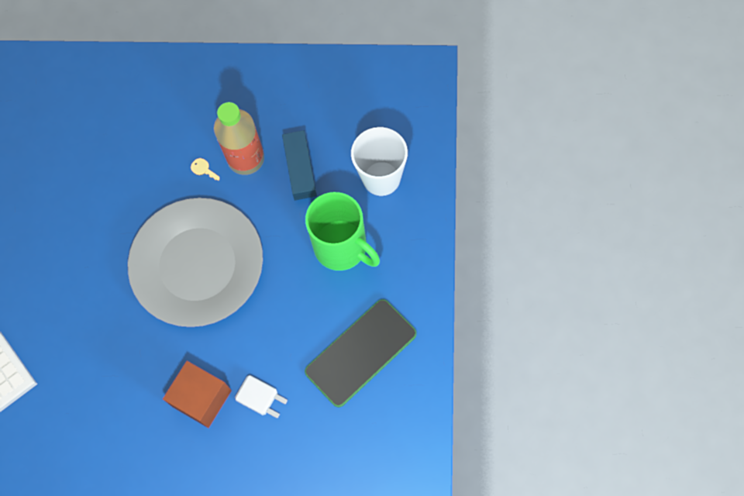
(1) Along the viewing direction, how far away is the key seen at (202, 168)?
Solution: 1.56 m
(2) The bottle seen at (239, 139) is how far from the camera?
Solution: 1.45 m
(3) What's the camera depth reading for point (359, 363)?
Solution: 1.44 m
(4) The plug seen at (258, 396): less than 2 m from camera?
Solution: Yes
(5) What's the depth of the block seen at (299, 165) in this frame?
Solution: 1.53 m
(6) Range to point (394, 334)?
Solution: 1.45 m
